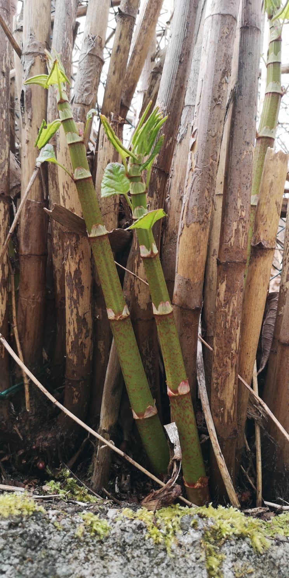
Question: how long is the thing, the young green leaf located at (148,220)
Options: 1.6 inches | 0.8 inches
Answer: 1.6 inches

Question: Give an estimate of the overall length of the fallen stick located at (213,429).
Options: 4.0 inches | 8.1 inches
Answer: 8.1 inches

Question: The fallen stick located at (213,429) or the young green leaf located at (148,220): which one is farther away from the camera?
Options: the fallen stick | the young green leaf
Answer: the fallen stick

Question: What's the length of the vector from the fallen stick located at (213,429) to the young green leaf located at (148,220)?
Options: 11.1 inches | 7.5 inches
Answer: 11.1 inches

